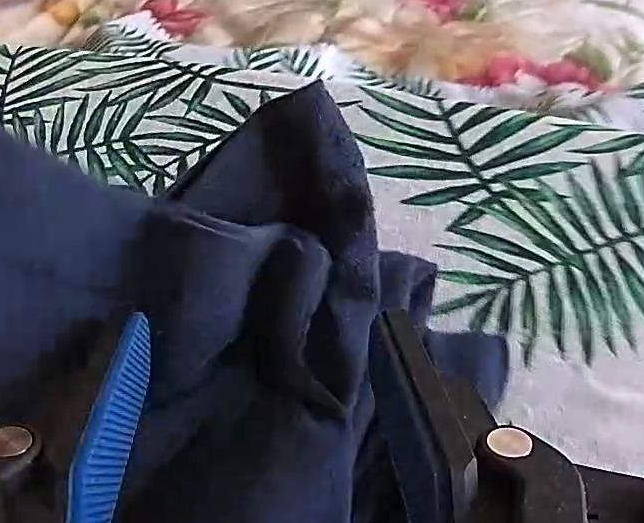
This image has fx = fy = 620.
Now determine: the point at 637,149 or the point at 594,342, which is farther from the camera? point at 637,149
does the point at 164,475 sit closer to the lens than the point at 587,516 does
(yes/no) no
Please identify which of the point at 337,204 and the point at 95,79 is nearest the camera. point at 337,204
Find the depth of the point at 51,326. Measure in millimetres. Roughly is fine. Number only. 112
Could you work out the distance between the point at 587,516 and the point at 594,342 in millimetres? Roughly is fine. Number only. 83
